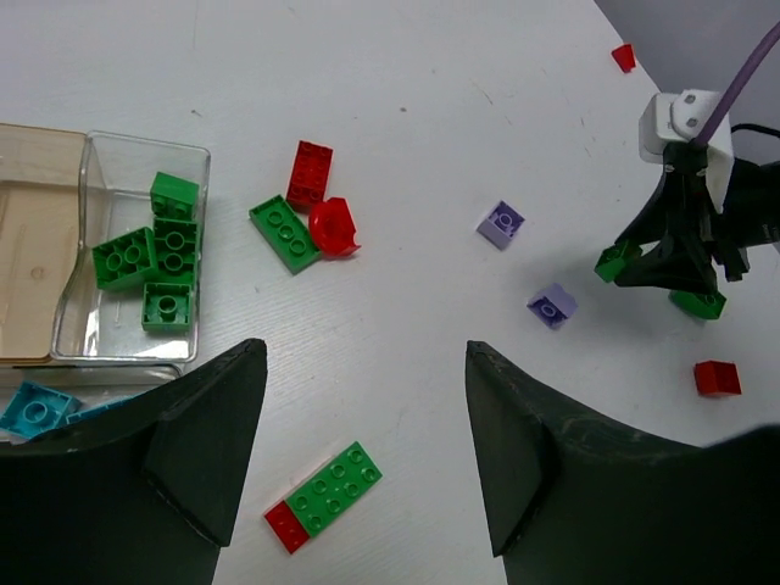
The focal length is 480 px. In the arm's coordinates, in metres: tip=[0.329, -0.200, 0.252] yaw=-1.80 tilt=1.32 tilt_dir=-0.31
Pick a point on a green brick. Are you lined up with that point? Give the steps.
Green brick: at (336, 486)
Going straight down, the gripper lands at: (280, 443)
Offset right in the image ≈ 0.038 m
Offset up in the image ≈ -0.030 m
Image right, in the arm's axes = (cos(yaw), sin(yaw)) = (cos(-1.80), sin(-1.80)) = (-0.227, -0.974)
Image up, in the arm's axes = (-sin(yaw), cos(yaw)) = (0.974, -0.227)
Move = offset right × image right + offset up × image up = 0.038 × (-0.227, -0.974) + (-0.030) × (0.974, -0.227) = (-0.038, -0.030) m
New position = tip + move = (0.329, -0.200) + (-0.038, -0.030) = (0.291, -0.230) m
Length of the move = √((-0.038)² + (-0.030)²) = 0.048 m
Lined up (within 0.02 m)? 0.048 ≥ 0.02, so no
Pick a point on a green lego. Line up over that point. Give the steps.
Green lego: at (274, 218)
Going straight down, the gripper lands at: (280, 443)
Offset right in the image ≈ -0.023 m
Offset up in the image ≈ 0.184 m
Image right, in the arm's axes = (cos(yaw), sin(yaw)) = (cos(-1.80), sin(-1.80)) = (-0.227, -0.974)
Image up, in the arm's axes = (-sin(yaw), cos(yaw)) = (0.974, -0.227)
Move = offset right × image right + offset up × image up = -0.023 × (-0.227, -0.974) + 0.184 × (0.974, -0.227) = (0.184, -0.019) m
New position = tip + move = (0.329, -0.200) + (0.184, -0.019) = (0.513, -0.219) m
Length of the move = √(0.184² + (-0.019)²) = 0.185 m
Lined up before the move (within 0.02 m)? 0.185 ≥ 0.02, so no
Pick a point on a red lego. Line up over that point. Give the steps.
Red lego: at (312, 159)
Going straight down, the gripper lands at: (280, 443)
Offset right in the image ≈ 0.003 m
Offset up in the image ≈ 0.241 m
Image right, in the arm's axes = (cos(yaw), sin(yaw)) = (cos(-1.80), sin(-1.80)) = (-0.227, -0.974)
Image up, in the arm's axes = (-sin(yaw), cos(yaw)) = (0.974, -0.227)
Move = offset right × image right + offset up × image up = 0.003 × (-0.227, -0.974) + 0.241 × (0.974, -0.227) = (0.234, -0.058) m
New position = tip + move = (0.329, -0.200) + (0.234, -0.058) = (0.563, -0.258) m
Length of the move = √(0.234² + (-0.058)²) = 0.241 m
Lined up before the move (within 0.02 m)? 0.241 ≥ 0.02, so no
